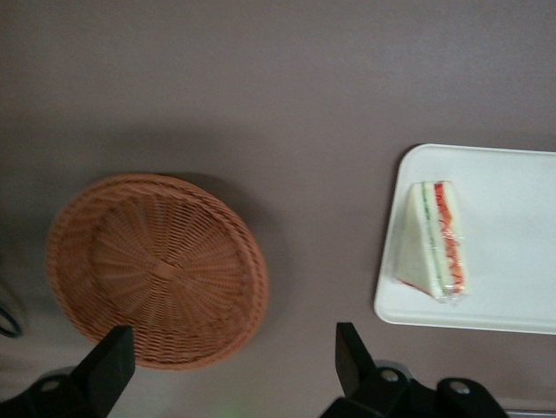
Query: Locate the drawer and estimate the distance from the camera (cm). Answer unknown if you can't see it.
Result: unknown
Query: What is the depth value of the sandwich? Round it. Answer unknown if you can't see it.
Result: Approximately 41 centimetres.
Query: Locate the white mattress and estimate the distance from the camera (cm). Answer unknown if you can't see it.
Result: unknown
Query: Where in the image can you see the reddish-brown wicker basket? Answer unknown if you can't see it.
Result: column 156, row 268
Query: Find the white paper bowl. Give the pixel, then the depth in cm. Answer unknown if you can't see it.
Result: unknown
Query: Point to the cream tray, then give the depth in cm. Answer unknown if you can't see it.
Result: column 518, row 246, 47 centimetres
